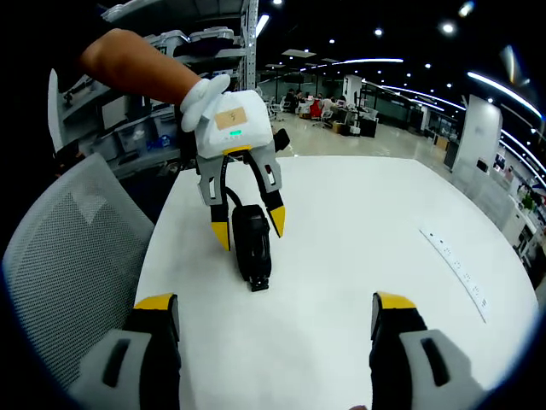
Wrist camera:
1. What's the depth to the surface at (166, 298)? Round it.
9 centimetres.
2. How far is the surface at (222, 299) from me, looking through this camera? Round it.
22 centimetres.
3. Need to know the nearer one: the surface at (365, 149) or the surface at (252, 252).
The surface at (252, 252).
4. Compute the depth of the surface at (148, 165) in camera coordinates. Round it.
90 centimetres.
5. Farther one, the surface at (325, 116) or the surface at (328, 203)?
The surface at (325, 116).
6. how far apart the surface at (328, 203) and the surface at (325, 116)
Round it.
530 centimetres.
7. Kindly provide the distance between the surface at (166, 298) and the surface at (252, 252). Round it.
13 centimetres.
